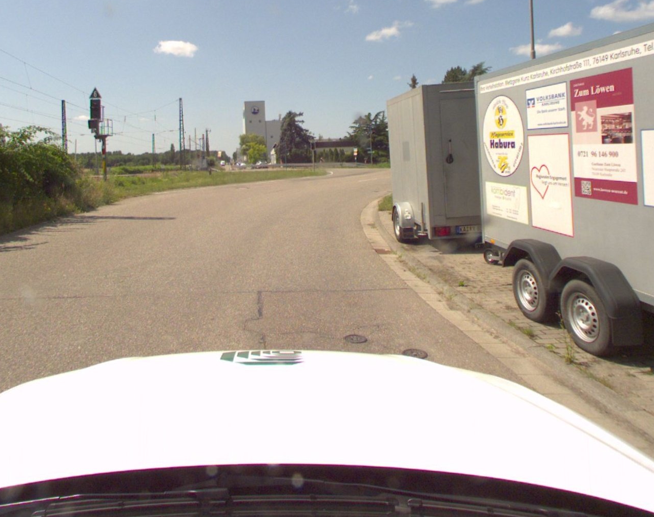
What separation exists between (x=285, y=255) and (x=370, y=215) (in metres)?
5.63

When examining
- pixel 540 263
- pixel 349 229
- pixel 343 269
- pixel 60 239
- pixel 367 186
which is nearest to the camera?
pixel 540 263

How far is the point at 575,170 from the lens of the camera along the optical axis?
4401 millimetres

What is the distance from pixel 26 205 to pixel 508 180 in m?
10.7

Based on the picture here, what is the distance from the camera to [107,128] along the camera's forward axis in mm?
29297

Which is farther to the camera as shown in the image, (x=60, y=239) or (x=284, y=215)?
(x=284, y=215)

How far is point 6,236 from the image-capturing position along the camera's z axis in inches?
369

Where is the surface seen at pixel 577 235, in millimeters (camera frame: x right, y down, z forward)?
(2022, -226, 4512)

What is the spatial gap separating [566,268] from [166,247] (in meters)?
6.17

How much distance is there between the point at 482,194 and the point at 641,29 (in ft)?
9.04

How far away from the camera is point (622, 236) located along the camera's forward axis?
403 centimetres

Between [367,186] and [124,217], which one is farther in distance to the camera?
[367,186]

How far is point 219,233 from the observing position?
10018 millimetres

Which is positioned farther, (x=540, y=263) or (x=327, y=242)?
(x=327, y=242)

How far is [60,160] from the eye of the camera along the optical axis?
39.9 feet

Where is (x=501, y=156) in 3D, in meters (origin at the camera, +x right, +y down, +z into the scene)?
(1.80, -1.09, 5.48)

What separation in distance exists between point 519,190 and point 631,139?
5.11ft

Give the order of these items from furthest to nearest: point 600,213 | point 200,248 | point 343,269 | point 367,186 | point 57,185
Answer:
point 367,186
point 57,185
point 200,248
point 343,269
point 600,213

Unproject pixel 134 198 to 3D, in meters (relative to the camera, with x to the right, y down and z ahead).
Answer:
(-7.54, -2.23, 18.35)

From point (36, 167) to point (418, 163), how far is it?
31.5ft

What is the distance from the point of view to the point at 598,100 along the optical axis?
398 centimetres

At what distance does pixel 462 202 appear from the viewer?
7.43 m

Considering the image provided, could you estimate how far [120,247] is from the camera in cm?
847
